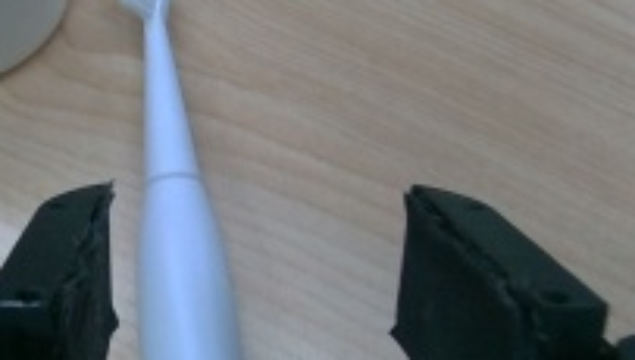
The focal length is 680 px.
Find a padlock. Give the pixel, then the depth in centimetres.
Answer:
This photo doesn't show any padlock.
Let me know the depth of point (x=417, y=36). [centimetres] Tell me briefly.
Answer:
22.1 cm.
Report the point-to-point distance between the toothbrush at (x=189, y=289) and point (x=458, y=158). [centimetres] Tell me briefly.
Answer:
It comes to 8.8 cm.
